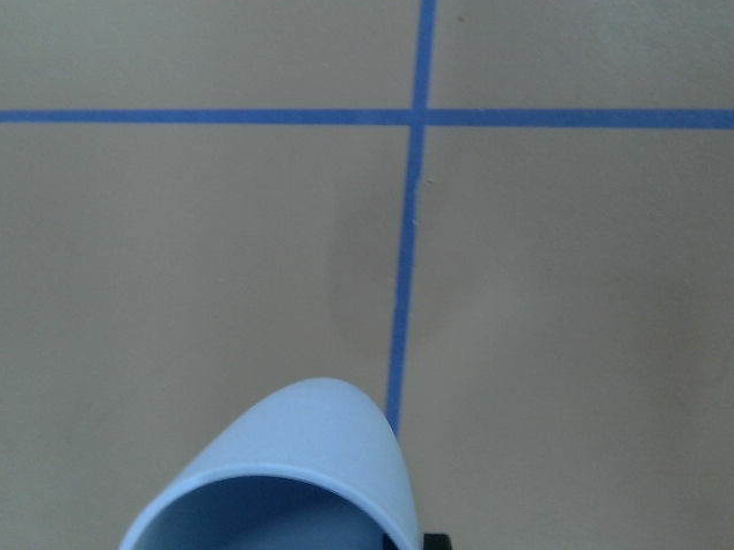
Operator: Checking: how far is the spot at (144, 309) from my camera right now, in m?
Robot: Approximately 0.416 m.
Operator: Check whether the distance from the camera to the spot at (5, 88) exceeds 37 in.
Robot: no
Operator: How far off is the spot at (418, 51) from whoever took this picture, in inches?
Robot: The spot at (418, 51) sits about 13.1 in away.
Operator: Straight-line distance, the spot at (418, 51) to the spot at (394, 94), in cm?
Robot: ~2.9 cm
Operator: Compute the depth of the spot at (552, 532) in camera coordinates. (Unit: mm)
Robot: Approximately 313 mm.
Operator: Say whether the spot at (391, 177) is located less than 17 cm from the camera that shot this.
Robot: no
